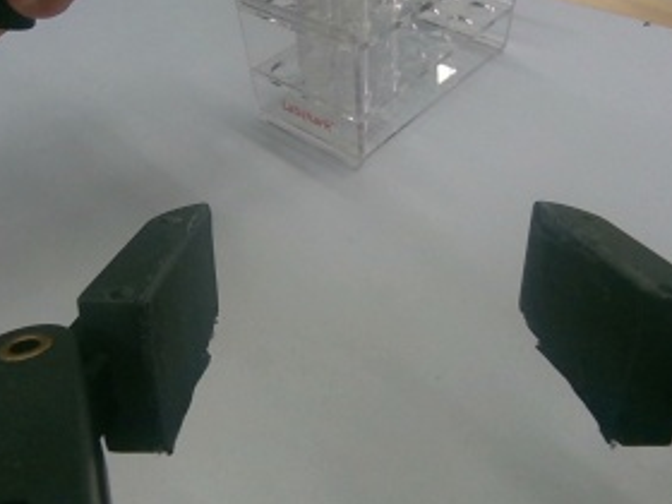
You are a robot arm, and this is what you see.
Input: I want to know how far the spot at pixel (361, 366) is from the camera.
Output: Roughly 8 inches.
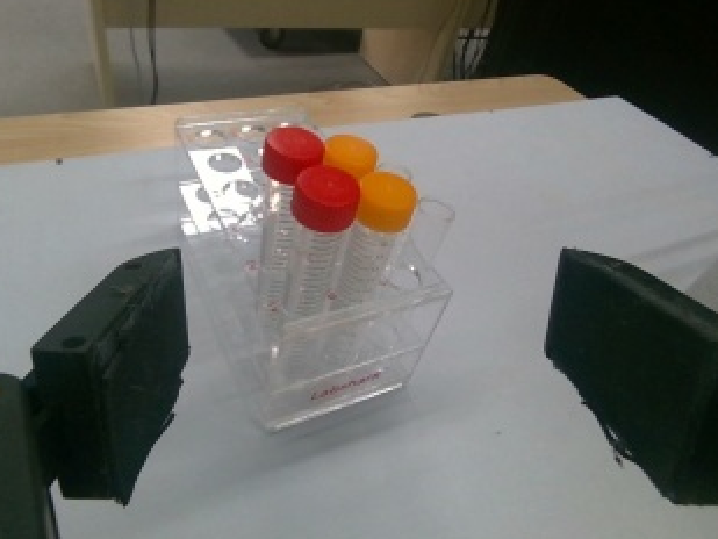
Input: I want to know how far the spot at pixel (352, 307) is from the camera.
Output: Roughly 8 inches.
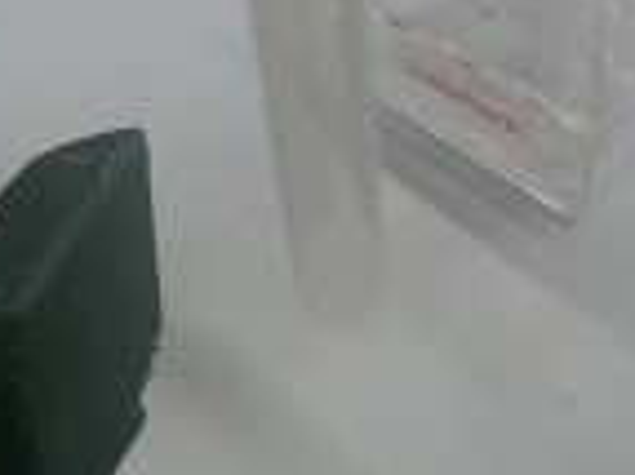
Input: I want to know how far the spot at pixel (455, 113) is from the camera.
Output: Roughly 10 inches.
